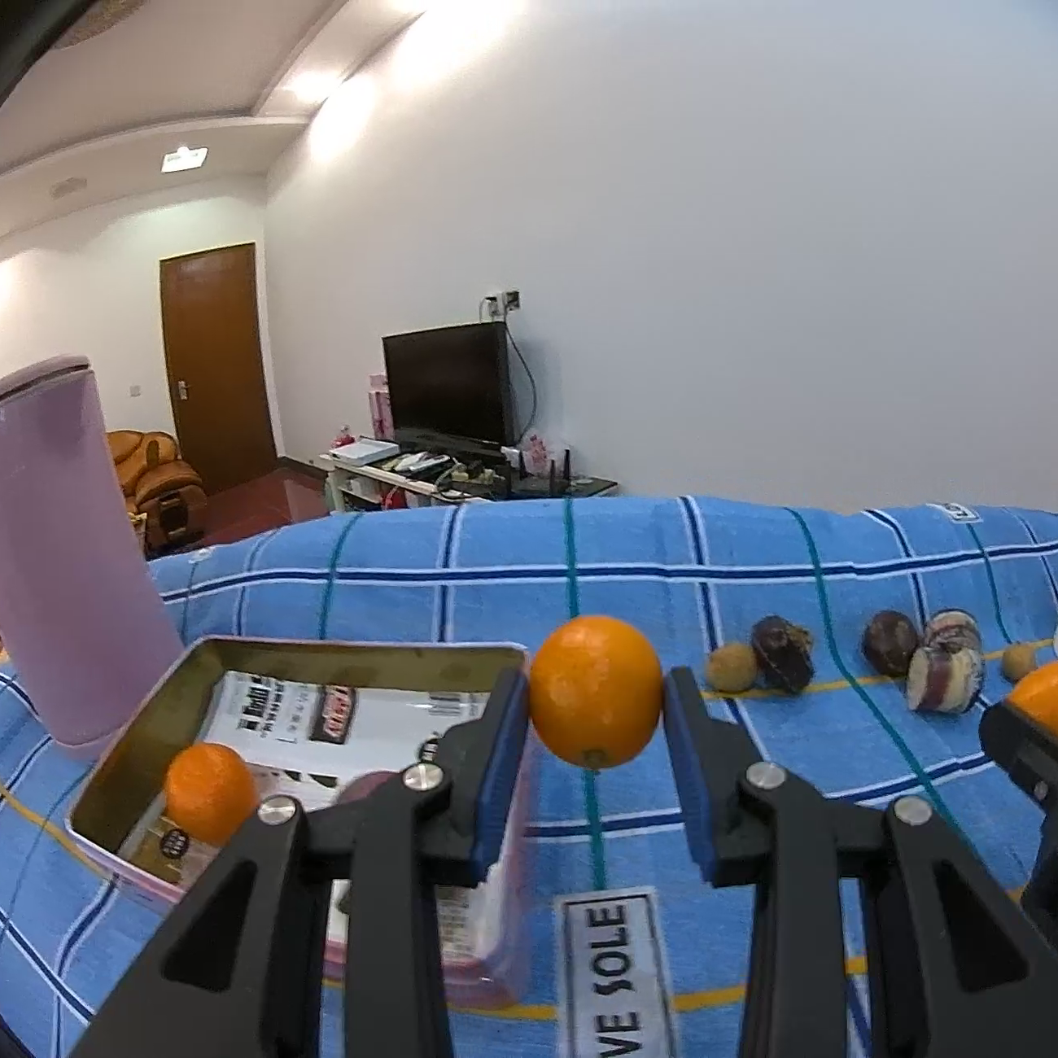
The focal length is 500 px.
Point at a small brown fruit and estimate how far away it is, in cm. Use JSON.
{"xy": [732, 666], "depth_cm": 24.7}
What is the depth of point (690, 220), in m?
1.129
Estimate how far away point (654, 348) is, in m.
1.364
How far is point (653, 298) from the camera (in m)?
1.301
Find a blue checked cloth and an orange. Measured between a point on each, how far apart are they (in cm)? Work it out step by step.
Blue checked cloth: at (365, 560), depth ≈ 29.9 cm
Orange: at (596, 674), depth ≈ 11.3 cm
Offset in the image plane ≈ 15.1 cm
Depth offset = 29.9 − 11.3 = 18.6 cm
Distance = √(offset in the image plane² + depth offset²) = √(15.1² + 18.6²) = 24.0 cm
